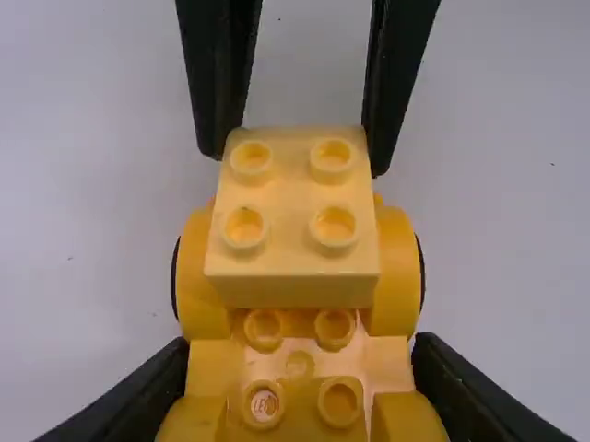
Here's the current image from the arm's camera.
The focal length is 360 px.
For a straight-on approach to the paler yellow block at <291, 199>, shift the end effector 0.003 meters left and 0.042 meters up.
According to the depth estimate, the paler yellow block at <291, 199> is 0.080 meters from the camera.
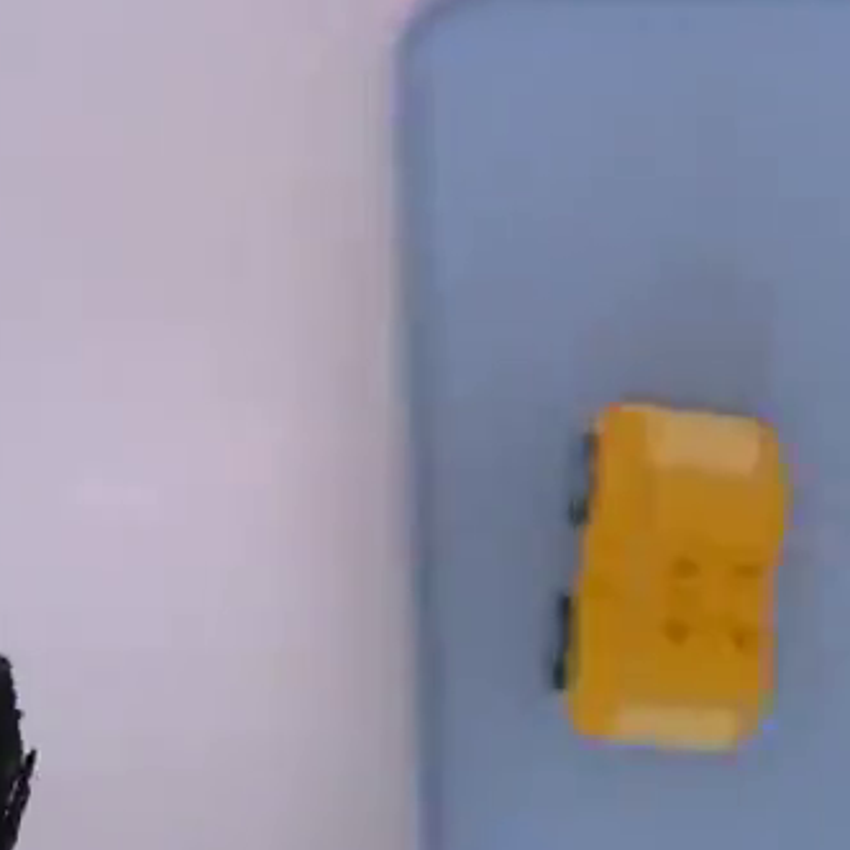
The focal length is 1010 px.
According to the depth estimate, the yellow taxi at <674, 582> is 0.264 meters from the camera.
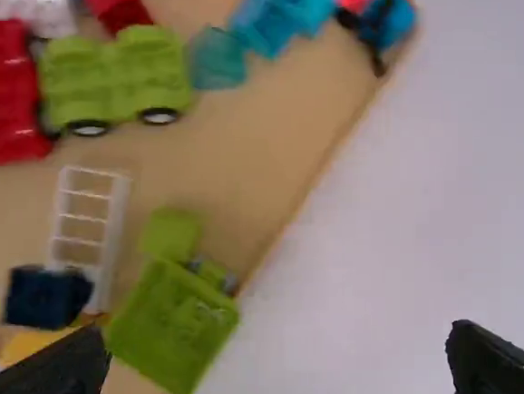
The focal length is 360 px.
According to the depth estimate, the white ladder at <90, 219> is 0.247 meters from the camera.
